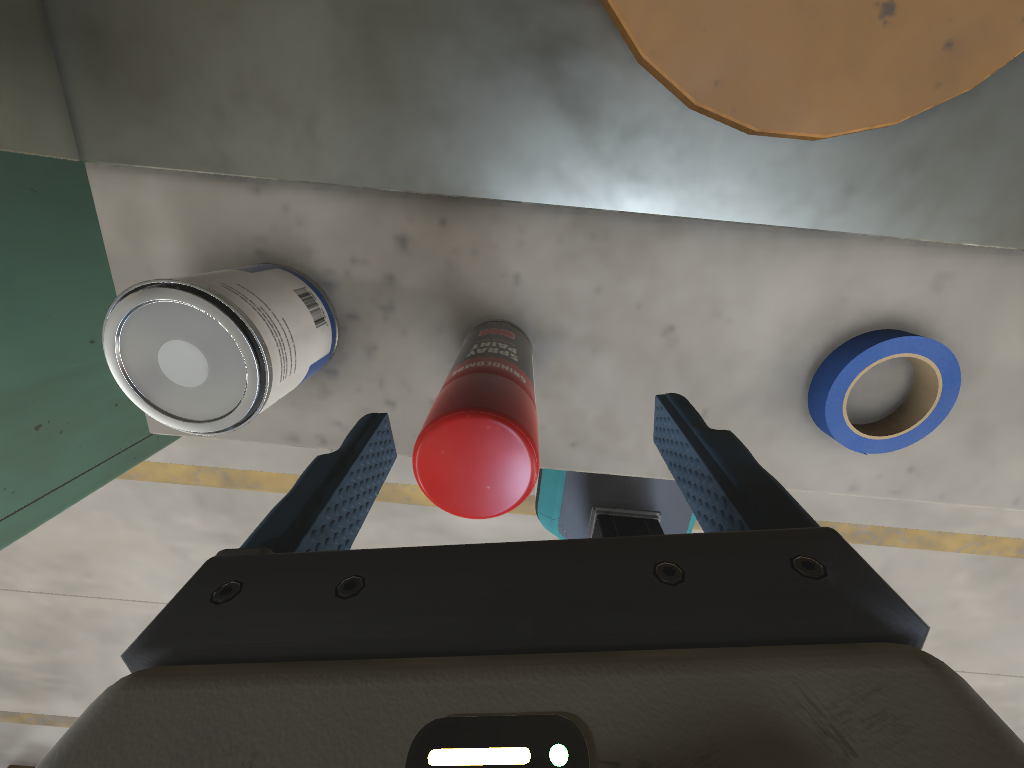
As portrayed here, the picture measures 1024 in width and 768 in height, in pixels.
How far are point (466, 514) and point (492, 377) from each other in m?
0.075

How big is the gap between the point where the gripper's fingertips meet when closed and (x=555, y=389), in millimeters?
246

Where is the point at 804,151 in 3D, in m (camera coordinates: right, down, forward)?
(0.222, -0.176, 0.322)

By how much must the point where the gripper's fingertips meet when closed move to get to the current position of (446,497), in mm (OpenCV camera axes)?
(-37, 41, 52)

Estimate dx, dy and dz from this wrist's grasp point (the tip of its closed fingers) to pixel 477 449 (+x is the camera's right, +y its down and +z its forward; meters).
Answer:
(-0.020, 0.015, 0.042)

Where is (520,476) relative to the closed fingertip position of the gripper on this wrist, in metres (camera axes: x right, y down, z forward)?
(0.001, 0.029, 0.047)

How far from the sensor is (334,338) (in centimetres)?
38.3

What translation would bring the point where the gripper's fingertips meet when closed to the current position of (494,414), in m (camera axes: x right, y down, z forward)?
(-0.012, -0.002, 0.037)

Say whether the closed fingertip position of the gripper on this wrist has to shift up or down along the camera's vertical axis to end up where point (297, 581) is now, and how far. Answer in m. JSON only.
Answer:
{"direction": "down", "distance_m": 0.016}

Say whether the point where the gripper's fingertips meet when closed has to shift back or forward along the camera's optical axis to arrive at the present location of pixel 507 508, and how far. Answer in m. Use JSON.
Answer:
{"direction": "forward", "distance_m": 0.054}

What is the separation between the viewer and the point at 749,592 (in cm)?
6.1

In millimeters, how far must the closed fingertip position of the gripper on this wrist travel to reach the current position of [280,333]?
220

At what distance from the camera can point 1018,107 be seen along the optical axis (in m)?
0.309

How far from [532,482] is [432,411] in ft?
0.206

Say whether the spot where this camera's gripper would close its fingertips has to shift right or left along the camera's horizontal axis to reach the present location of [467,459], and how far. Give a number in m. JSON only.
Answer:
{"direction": "left", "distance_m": 0.025}

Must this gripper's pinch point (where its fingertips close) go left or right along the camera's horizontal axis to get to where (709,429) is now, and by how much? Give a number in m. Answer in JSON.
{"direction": "right", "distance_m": 0.056}

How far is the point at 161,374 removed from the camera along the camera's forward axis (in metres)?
0.281

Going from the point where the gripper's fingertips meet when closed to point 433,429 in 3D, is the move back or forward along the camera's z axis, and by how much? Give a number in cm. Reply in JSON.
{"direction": "forward", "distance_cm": 3.9}

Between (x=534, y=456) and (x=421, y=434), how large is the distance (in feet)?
0.183

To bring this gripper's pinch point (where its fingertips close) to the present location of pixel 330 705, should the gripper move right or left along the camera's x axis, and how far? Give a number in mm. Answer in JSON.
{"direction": "left", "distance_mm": 25}
